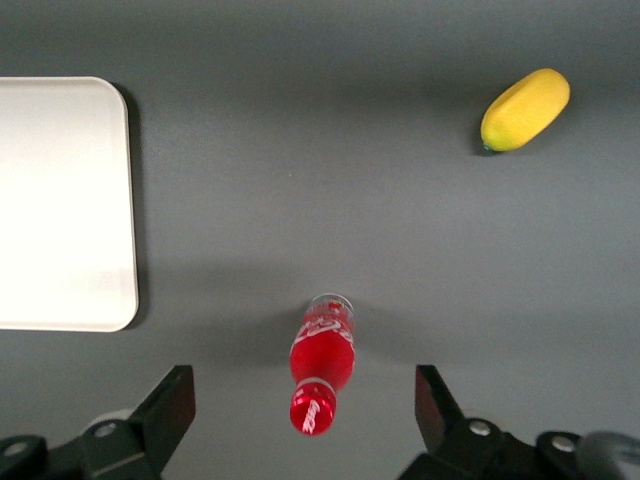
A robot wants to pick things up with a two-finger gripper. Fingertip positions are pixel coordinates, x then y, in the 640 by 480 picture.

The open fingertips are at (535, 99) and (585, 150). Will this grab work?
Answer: No

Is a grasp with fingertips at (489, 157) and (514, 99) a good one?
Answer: No

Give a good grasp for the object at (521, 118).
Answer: [[493, 88], [540, 138]]

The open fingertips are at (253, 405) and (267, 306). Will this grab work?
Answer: No

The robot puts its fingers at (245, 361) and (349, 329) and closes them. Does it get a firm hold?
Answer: No

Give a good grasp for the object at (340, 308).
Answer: [[284, 347], [356, 426]]

